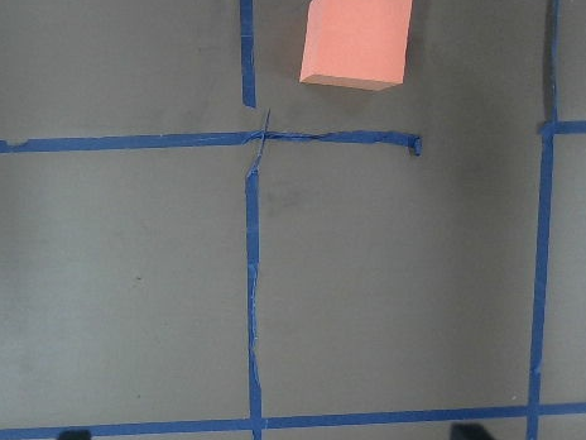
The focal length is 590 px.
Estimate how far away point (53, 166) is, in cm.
45.6
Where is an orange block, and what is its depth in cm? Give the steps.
Pixel: (356, 32)
Opposite edges: (306, 31), (405, 43)
Span in pixels = √((405 − 306)² + (43 − 31)²) = 100 px
True span ≈ 7.0 cm
Distance from the camera = focal length × true span / span in pixels = 590 × 7.0 / 100 = 41.3 cm
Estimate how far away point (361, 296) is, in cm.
48.0
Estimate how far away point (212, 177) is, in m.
0.461
